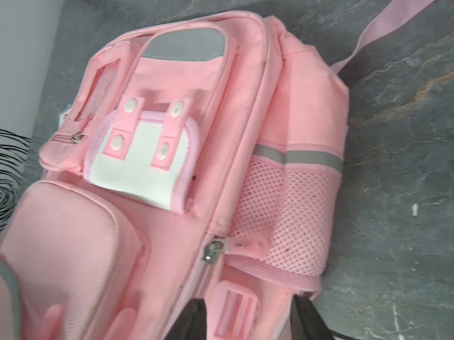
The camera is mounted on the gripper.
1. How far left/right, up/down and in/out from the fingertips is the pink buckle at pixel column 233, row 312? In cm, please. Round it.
Roughly 1 centimeter to the left, 7 centimeters down and 5 centimeters forward.
